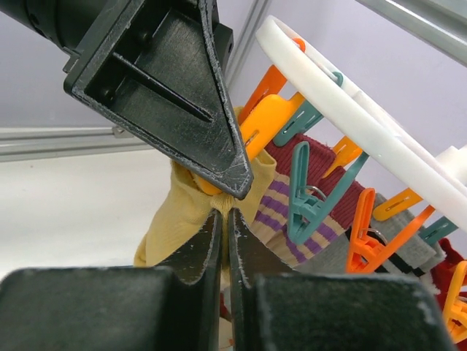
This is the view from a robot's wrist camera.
- Distance between end-effector fingertips and the clip at 264,121, in cm? Reply in plain English.
- From the end effector fingertips to the clip at 264,121 it is 5.4 centimetres.
